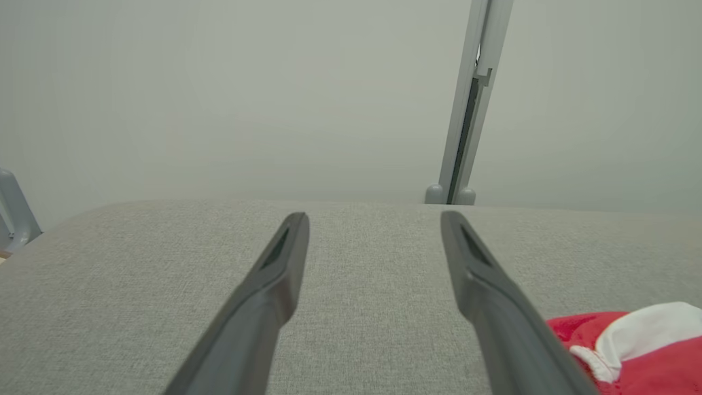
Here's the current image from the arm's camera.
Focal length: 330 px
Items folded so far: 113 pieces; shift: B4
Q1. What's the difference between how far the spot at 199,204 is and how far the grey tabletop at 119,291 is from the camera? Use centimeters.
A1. about 15 centimetres

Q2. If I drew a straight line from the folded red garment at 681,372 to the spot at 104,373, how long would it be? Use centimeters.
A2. about 37 centimetres

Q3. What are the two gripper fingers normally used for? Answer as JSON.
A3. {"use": "grasping objects"}

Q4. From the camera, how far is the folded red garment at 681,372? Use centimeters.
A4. about 17 centimetres

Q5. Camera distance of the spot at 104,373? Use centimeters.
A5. about 22 centimetres

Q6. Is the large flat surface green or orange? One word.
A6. Grey

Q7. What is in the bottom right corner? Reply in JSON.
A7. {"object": "red and white fabric item"}

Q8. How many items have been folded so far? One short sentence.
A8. 113 pieces have been folded so far.

